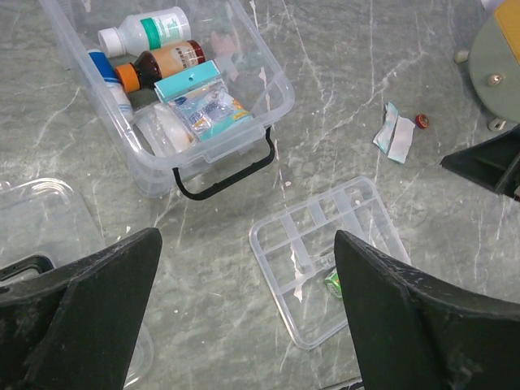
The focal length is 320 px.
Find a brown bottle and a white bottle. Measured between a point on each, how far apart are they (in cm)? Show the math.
Brown bottle: at (154, 65), depth ~ 34.9 cm
White bottle: at (141, 32), depth ~ 35.4 cm
Gap in the image plane ~ 4.2 cm
Depth gap = 35.4 - 34.9 = 0.5 cm
Distance = sqrt(gap in the image plane**2 + depth gap**2) = sqrt(4.2**2 + 0.5**2) = 4.2 cm
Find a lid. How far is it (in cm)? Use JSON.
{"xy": [291, 241], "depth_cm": 40.7}
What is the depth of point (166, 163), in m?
0.252
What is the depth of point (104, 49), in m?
0.354
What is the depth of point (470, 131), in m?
0.602
